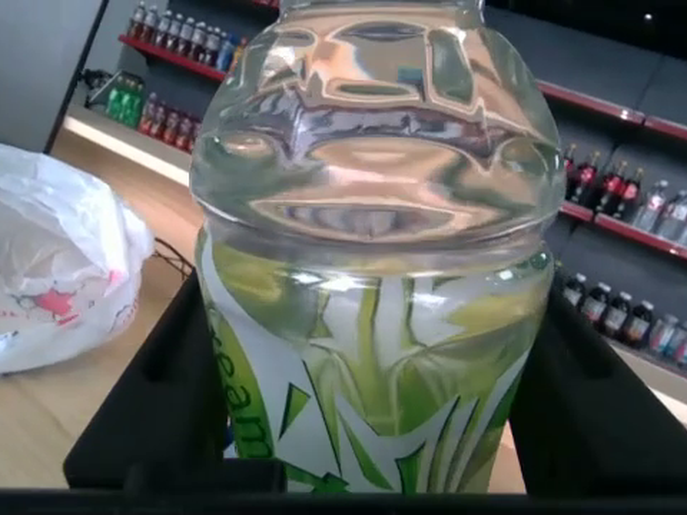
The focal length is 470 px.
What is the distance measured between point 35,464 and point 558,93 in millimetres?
2160

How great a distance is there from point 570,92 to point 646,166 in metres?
0.444

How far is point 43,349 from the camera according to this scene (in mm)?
395

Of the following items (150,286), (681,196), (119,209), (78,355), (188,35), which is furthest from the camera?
(188,35)

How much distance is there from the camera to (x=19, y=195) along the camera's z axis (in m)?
0.504

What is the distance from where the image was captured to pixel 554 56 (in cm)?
209.6

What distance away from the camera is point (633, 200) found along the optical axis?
190.7 cm

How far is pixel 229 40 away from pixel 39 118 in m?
1.777

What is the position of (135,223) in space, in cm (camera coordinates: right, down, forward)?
(-22.4, -3.6, 49.6)

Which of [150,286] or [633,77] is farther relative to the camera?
[633,77]

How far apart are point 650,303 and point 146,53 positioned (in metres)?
2.658

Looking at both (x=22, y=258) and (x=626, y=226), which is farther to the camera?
(x=626, y=226)

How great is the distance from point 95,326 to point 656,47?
2.301m

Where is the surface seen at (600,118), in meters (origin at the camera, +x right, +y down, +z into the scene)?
(1.090, -0.593, 2.011)

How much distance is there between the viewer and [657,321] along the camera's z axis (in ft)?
6.165

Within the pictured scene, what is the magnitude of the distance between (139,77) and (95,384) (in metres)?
2.417

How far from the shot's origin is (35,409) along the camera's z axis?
36.8cm

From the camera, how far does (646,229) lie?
189.5 cm

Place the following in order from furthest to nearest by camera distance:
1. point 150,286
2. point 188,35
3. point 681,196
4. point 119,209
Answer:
point 188,35 → point 681,196 → point 150,286 → point 119,209

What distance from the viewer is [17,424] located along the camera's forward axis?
34.9 cm

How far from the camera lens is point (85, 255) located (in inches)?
20.99

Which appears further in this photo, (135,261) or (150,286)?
(150,286)

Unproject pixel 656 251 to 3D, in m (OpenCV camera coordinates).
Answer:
(1.303, -0.027, 1.981)
